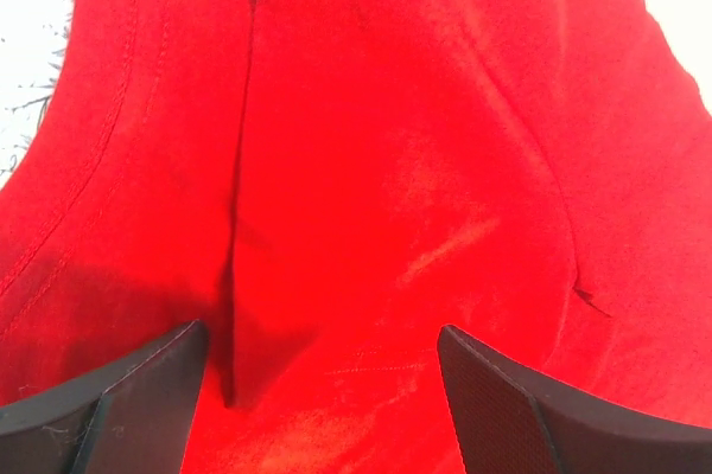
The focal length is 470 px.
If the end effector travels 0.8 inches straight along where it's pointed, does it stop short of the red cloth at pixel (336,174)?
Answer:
Yes
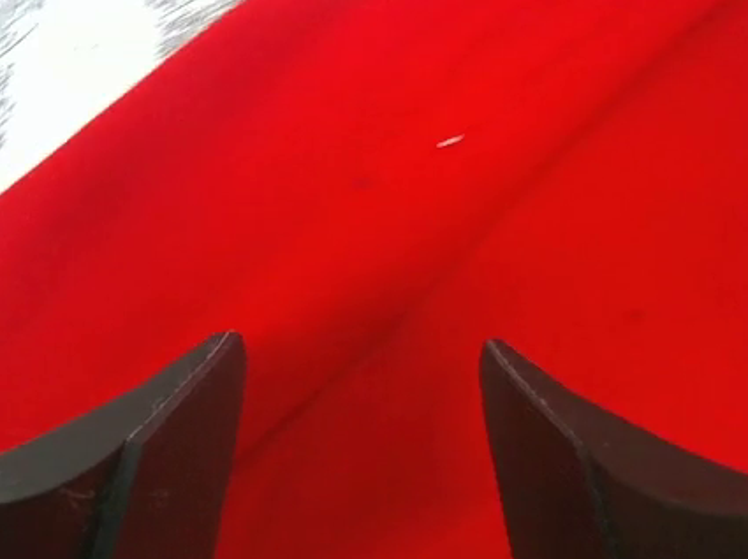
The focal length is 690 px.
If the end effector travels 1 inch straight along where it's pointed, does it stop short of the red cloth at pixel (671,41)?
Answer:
Yes
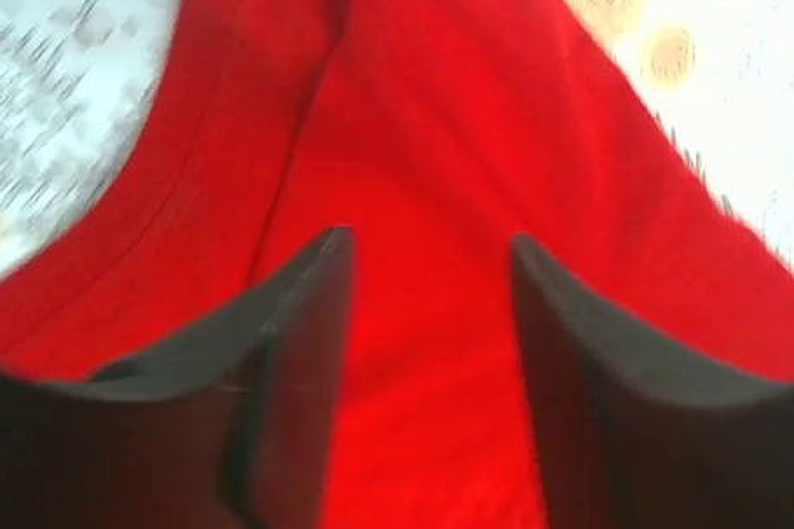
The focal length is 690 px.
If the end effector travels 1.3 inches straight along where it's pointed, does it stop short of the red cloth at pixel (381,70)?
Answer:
Yes
